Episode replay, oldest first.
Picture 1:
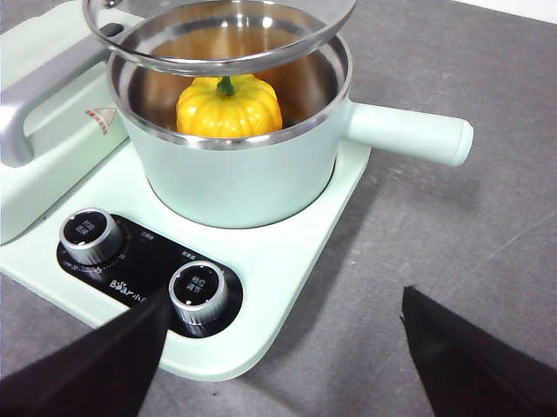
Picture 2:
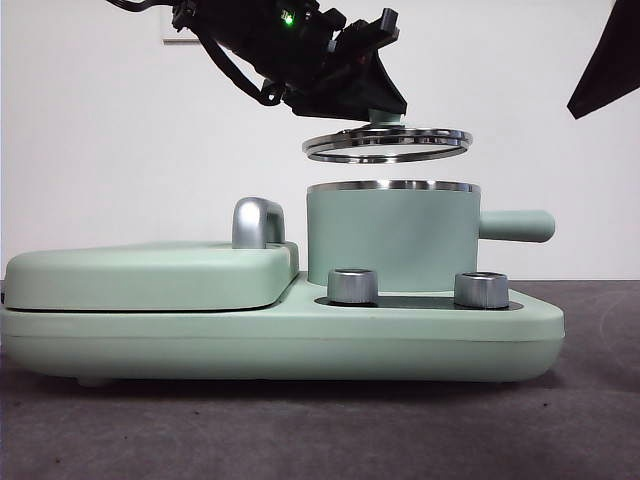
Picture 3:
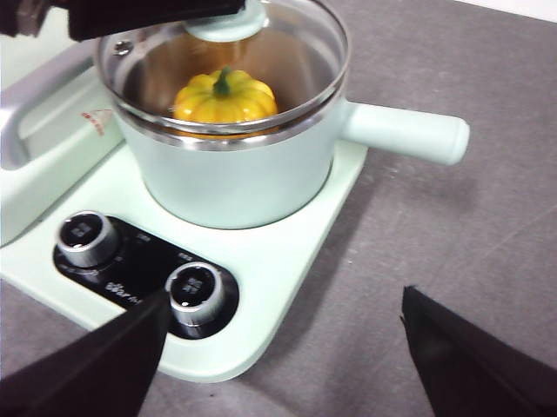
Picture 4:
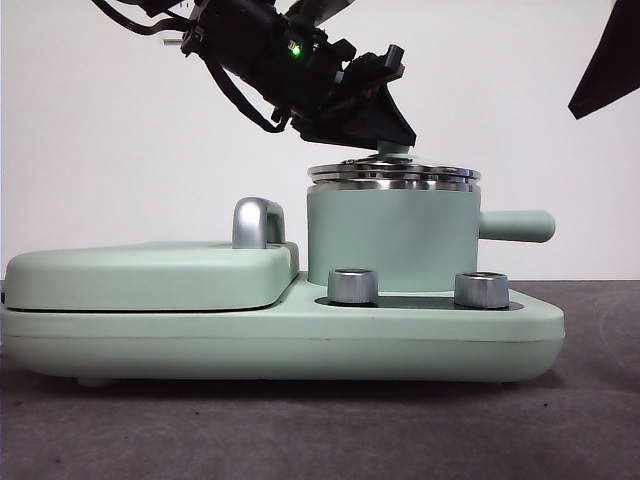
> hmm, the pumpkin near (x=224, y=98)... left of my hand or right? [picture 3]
left
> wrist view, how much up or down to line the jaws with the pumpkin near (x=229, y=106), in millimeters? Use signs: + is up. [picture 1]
37
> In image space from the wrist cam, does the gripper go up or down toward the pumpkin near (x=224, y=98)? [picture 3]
up
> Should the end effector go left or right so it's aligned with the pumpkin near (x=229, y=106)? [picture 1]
left
